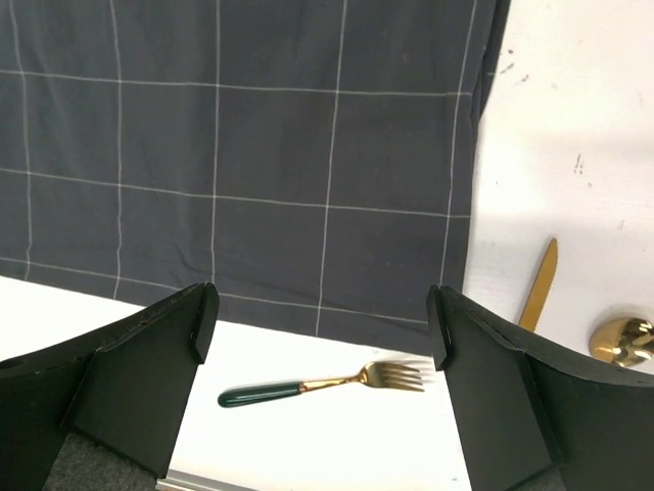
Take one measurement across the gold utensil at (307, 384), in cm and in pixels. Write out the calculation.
Physical size ≈ 17.9 cm
Endpoints: (226, 391), (419, 375)
Apparent size = √((419 - 226)² + (391 - 375)²) = 194 px
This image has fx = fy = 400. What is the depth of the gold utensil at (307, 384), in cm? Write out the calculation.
Depth = focal length × physical size / apparent size = 400 × 17.9 / 194 = 36.9 cm
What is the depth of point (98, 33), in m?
0.335
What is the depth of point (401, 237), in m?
0.316
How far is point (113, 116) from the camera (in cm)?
34.5
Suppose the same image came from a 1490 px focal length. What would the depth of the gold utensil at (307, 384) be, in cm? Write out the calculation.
Depth = focal length × physical size / apparent size = 1490 × 17.9 / 194 = 137.5 cm
